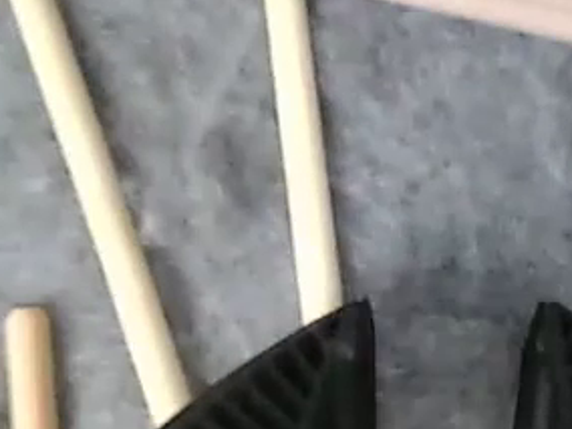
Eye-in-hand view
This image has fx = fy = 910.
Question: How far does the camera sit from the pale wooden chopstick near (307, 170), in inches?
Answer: Maybe 5.1 in.

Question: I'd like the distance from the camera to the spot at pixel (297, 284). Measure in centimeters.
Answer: About 13.2 cm.

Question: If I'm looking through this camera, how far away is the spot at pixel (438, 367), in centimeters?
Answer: Somewhere near 12.7 cm.

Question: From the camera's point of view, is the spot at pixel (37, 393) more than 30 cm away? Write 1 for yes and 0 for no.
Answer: 0

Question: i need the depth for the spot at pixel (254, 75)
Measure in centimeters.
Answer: It's 13.5 cm away.

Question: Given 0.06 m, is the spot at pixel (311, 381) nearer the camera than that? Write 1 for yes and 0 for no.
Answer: 0

